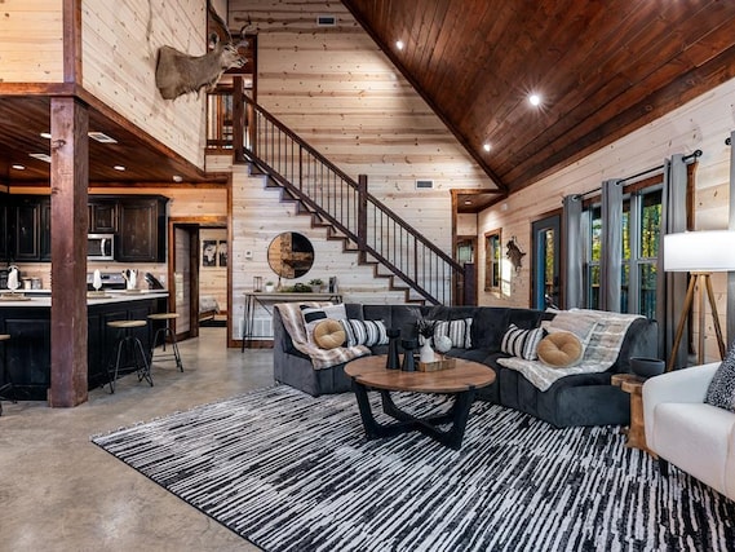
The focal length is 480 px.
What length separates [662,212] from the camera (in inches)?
152

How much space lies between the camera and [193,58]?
5.93m

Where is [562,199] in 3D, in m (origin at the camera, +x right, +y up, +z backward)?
(2.44, 0.95, -5.97)

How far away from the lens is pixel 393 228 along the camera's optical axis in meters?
8.08

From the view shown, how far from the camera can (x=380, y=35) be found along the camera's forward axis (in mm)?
7972

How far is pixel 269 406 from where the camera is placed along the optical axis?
413 cm

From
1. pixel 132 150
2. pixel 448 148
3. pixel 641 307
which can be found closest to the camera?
pixel 641 307

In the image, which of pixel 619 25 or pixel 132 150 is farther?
pixel 132 150

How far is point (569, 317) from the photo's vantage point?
423 cm

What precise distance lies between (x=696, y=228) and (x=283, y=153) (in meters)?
6.19

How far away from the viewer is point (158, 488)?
2572mm

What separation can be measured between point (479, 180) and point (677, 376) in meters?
5.89

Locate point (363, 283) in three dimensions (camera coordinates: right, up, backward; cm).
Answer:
(-6, -12, -748)

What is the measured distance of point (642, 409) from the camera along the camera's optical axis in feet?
10.2

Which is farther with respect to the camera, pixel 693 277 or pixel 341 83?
pixel 341 83

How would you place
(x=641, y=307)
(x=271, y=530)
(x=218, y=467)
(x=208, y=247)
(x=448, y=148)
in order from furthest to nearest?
(x=208, y=247)
(x=448, y=148)
(x=641, y=307)
(x=218, y=467)
(x=271, y=530)

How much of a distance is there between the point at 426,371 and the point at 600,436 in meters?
1.32

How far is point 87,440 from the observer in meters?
3.27

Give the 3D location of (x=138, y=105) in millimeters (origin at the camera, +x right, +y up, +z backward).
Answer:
(-2470, 1841, -5098)

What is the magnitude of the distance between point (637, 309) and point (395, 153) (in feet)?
15.9

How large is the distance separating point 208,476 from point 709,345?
3.71m

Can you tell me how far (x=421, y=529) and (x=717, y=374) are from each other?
1.86 meters

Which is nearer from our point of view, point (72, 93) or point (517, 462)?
point (517, 462)
